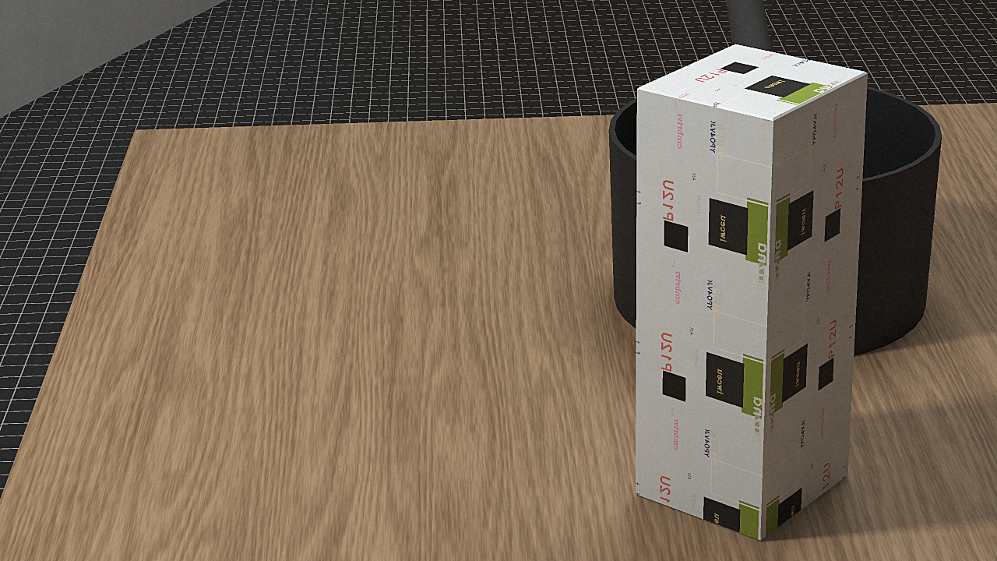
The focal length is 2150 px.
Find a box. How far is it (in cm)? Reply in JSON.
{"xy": [746, 284], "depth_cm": 87.5}
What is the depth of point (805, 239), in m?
0.883
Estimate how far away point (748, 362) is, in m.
0.888
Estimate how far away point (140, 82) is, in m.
4.142
